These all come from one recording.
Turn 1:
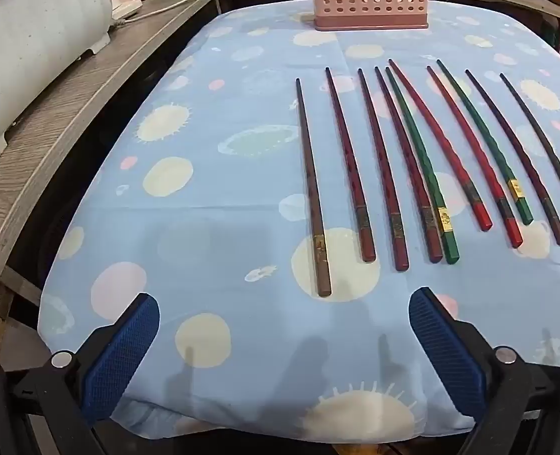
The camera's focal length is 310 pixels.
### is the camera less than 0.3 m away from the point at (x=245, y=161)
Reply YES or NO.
YES

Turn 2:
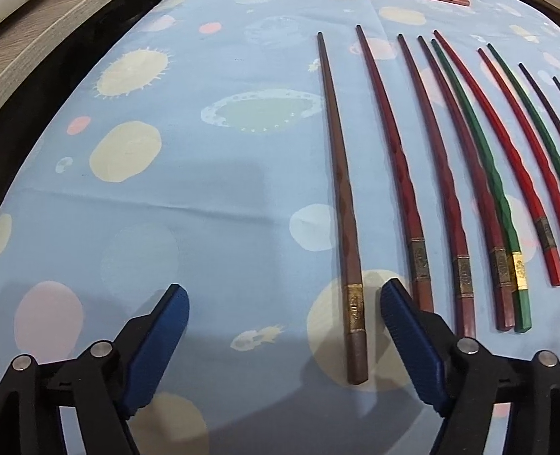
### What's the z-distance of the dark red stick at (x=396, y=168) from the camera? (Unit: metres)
around 0.15 m

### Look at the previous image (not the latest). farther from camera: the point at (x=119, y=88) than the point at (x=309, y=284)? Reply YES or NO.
YES

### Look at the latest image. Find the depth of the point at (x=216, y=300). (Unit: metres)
around 0.12 m

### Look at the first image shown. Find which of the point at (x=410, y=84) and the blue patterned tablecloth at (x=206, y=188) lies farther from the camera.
the point at (x=410, y=84)

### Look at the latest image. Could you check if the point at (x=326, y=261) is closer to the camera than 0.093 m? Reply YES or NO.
NO

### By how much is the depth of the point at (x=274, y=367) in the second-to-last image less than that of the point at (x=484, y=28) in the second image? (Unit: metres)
0.08 m

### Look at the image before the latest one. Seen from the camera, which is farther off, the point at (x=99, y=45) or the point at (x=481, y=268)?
the point at (x=99, y=45)

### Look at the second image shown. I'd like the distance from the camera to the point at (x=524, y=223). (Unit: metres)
around 0.13 m

